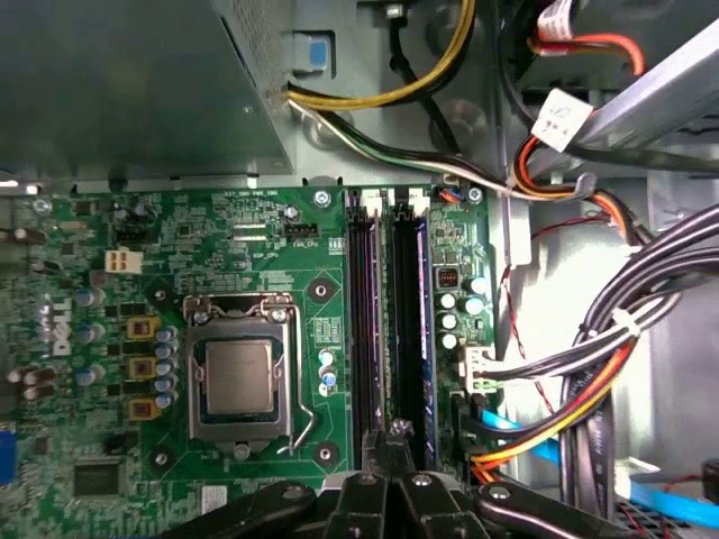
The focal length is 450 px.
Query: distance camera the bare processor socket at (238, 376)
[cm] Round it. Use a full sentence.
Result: Measured from the camera, the bare processor socket at (238, 376) is 20cm away.
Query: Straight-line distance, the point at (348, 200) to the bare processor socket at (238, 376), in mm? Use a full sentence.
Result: The direct distance between the point at (348, 200) and the bare processor socket at (238, 376) works out to 96mm.
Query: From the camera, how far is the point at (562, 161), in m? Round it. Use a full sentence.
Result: The distance from the camera to the point at (562, 161) is 0.17m.
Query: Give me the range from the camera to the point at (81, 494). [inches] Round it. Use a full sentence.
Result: Looking through the camera, the point at (81, 494) is about 8in away.
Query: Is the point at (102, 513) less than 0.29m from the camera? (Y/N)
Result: Y.
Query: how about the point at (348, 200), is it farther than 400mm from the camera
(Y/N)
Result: N.
